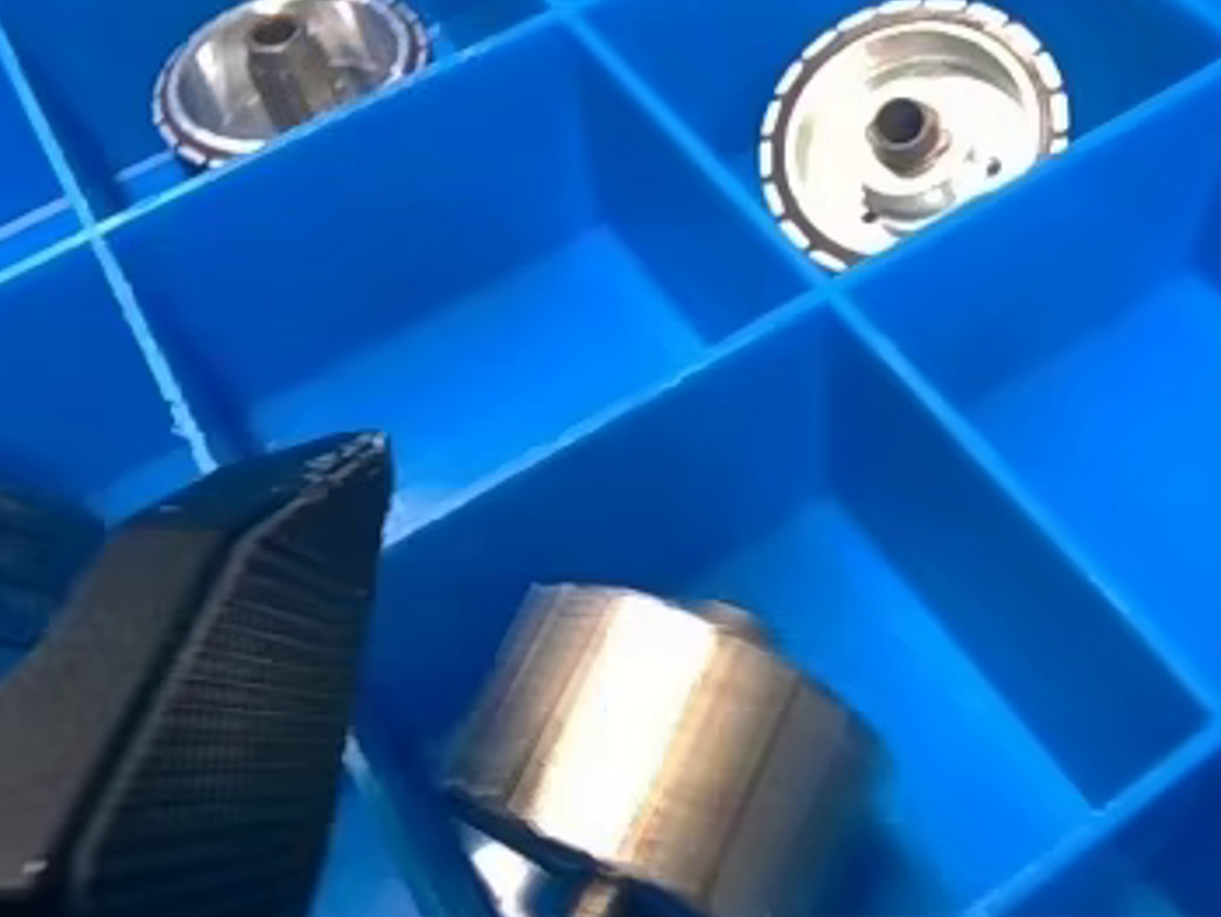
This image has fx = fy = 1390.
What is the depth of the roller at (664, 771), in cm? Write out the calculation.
True size ≈ 3.5 cm
Edge pixels: (474, 703), (848, 838)
Apparent size = √((848 − 474)² + (838 − 703)²) = 398 px
Depth = focal length × true size ÷ apparent size = 1390 × 3.5 ÷ 398 = 12.2 cm
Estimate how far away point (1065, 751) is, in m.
0.14
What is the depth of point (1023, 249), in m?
0.15
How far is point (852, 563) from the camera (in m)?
0.15
